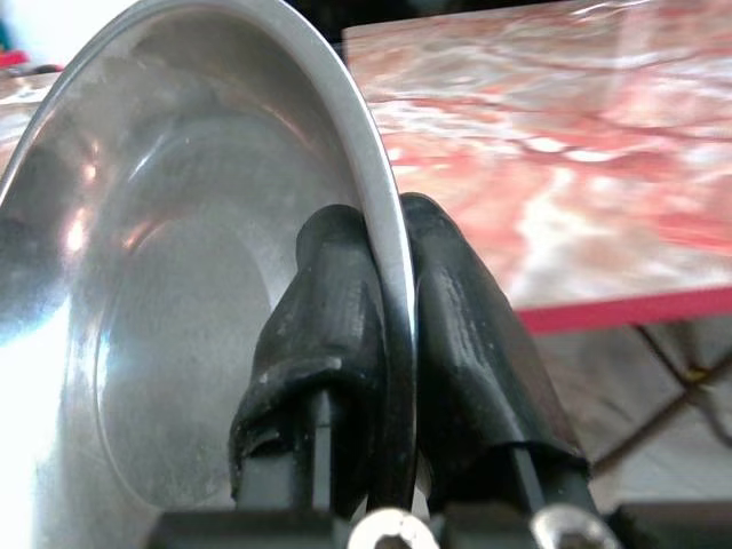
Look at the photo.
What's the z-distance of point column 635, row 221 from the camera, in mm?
About 236 millimetres from the camera.
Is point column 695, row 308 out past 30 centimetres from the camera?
no
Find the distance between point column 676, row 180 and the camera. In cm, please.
The depth is 26.7 centimetres.
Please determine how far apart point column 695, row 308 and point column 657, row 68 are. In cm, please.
Roughly 38.5 centimetres.
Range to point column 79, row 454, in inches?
It's roughly 6.1 inches from the lens.
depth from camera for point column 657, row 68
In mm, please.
475 millimetres or so.
